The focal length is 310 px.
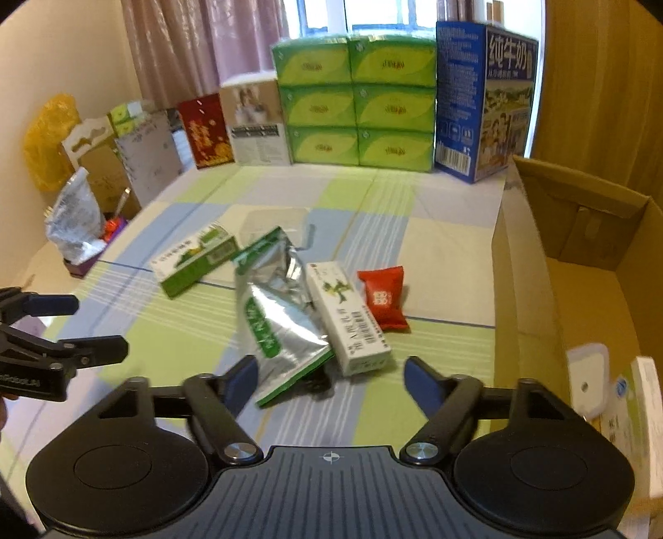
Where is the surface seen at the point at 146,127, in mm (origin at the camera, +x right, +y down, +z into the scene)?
(-760, -666, 1002)

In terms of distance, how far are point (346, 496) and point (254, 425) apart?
0.223 meters

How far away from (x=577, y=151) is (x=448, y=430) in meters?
0.732

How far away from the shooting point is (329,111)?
47.1 centimetres

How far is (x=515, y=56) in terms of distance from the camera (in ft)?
1.113

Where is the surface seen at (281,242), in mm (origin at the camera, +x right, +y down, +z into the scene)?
(-55, -51, 345)

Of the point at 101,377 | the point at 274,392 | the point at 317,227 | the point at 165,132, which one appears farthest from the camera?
the point at 165,132

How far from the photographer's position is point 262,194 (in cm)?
50.5

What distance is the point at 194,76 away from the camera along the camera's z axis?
4.011ft

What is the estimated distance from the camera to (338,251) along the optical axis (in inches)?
15.17

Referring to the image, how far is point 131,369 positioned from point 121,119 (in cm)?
136.8

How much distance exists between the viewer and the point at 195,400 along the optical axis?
78 millimetres

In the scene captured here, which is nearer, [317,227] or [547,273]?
[547,273]

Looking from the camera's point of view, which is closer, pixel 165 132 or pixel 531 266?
pixel 531 266

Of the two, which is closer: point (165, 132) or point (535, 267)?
point (535, 267)

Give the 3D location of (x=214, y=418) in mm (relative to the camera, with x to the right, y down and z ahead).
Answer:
(-29, 32, 69)

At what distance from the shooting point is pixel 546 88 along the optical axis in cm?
40.7

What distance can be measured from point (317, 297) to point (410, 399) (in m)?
0.126

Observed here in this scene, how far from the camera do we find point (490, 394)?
0.083 m

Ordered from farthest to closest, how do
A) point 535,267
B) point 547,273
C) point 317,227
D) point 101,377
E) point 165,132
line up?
point 165,132 > point 317,227 > point 101,377 > point 535,267 > point 547,273

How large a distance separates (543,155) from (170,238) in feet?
2.451

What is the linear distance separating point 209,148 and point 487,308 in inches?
23.53

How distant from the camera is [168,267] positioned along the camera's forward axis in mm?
354
